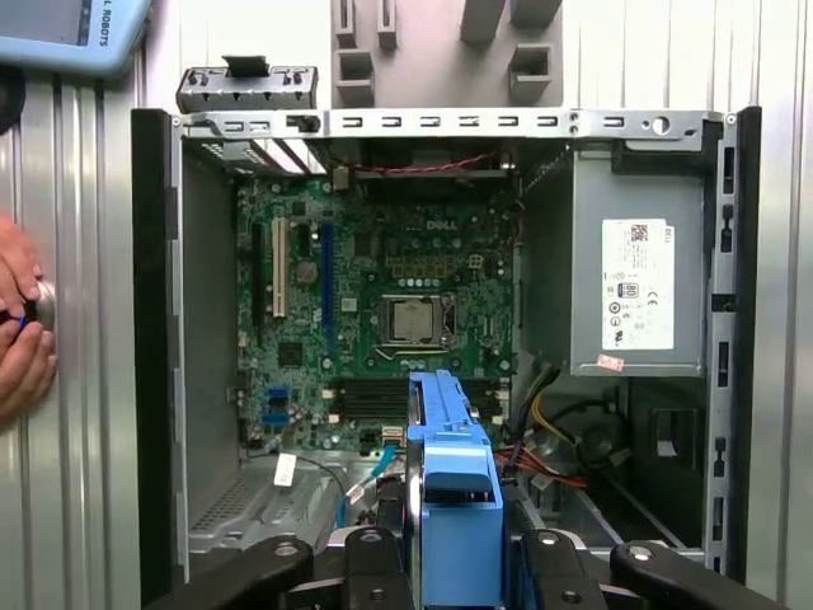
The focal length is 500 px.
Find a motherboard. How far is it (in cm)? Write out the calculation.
Pixel: (369, 286)
Edge pixels: (239, 314), (512, 318)
Span in pixels = sqrt((512 - 239)^2 + (318 - 314)^2) = 273 px
True span ≈ 24.2 cm
Depth = focal length * true span / span in pixels = 500 * 24.2 / 273 = 44.3 cm
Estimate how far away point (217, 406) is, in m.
0.413
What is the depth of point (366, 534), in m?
0.115
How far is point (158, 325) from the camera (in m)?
0.292
